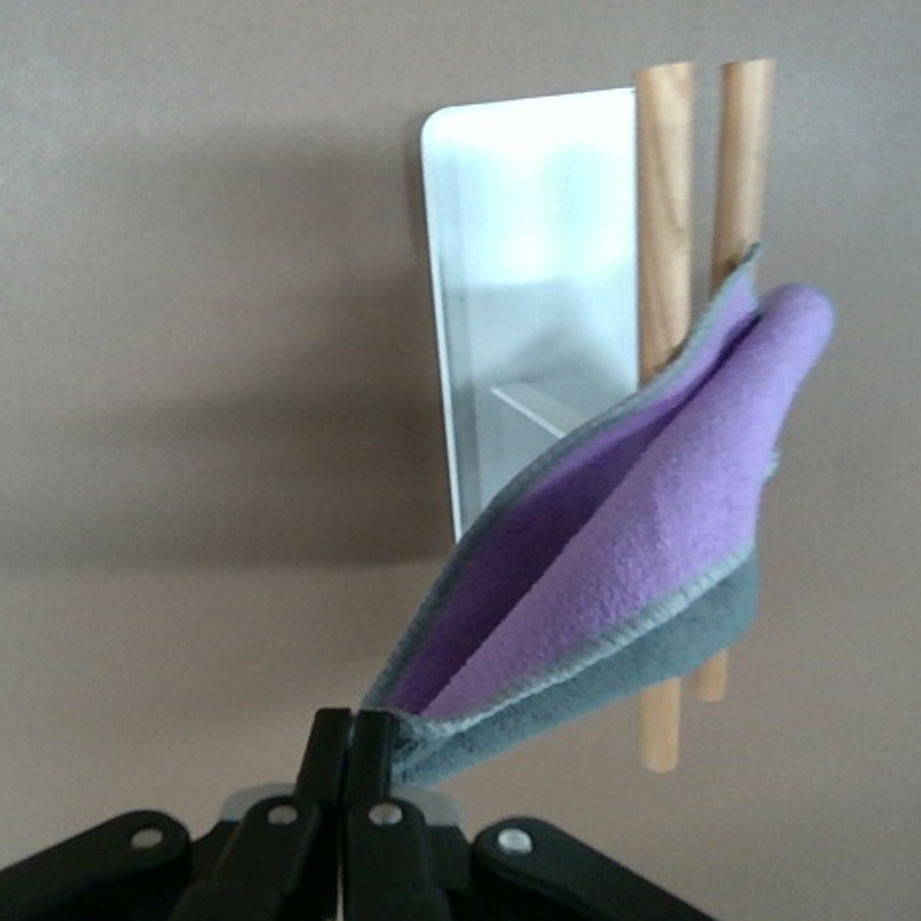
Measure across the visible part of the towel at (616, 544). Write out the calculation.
Physical size: about 6.2 cm
Edges: (534, 459), (720, 651)
Size in the image = sqrt((720 - 534)^2 + (651 - 459)^2) = 267 px
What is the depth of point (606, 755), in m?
0.473
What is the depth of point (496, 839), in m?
0.110
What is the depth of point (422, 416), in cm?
36.2
